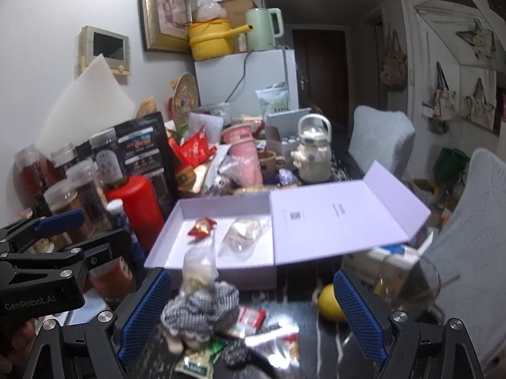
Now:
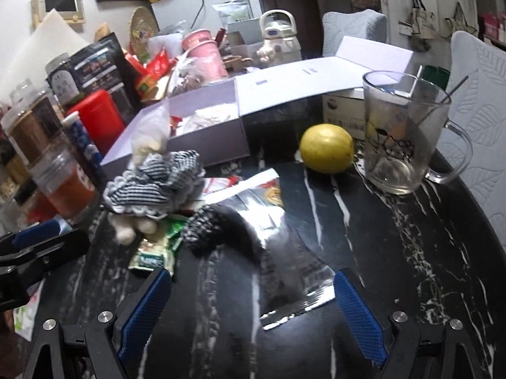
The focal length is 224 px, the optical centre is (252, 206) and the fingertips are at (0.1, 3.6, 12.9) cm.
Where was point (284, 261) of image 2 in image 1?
out of view
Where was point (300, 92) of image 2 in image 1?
[326, 245]
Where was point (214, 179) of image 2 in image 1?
[247, 309]
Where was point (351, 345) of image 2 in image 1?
out of view
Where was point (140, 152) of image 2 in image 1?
[191, 284]
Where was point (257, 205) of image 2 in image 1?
[282, 358]
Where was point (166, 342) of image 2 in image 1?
out of view
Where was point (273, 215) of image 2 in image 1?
[292, 366]
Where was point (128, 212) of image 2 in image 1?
[181, 334]
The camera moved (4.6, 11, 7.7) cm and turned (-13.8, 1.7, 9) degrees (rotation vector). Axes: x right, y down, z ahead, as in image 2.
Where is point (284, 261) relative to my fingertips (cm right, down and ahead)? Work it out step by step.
Match in image 1: out of view, so can't triangulate
Depth by eye ≈ 14.3 cm
Right of the camera = (x - centre x) * depth / focal length = (284 - 252) * 14.3 / 224 = 2.0 cm
Down from the camera = (y - centre y) * depth / focal length = (261 - 206) * 14.3 / 224 = 3.5 cm
Offset = (right, down, depth) - fingertips = (2.0, 3.5, 14.3) - (0.1, 3.6, 12.9) = (1.9, -0.1, 1.4) cm
If I closed now, would that point be between the fingertips? maybe
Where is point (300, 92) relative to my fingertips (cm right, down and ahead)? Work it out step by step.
Match in image 1: (326, 245)
Lens distortion: too large to triangulate
Depth by eye ≈ 25.5 cm
Right of the camera ≈ 6.1 cm
Down from the camera ≈ -14.7 cm
Offset = (right, down, depth) - fingertips = (6.1, -14.7, 25.5) - (0.1, 3.6, 12.9) = (6.0, -18.3, 12.6) cm
If I closed now, would that point be between the fingertips? no
